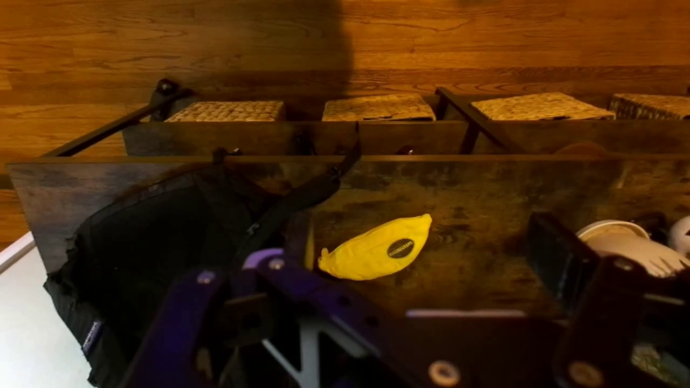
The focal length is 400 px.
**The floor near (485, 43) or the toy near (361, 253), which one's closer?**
The toy.

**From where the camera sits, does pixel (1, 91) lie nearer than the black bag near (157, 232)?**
No.

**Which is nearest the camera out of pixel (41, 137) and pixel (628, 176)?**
Pixel (628, 176).

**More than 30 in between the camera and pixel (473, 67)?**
Yes.

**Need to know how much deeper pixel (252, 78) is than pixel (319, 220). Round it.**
25 in.

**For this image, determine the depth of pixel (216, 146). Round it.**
40 in.

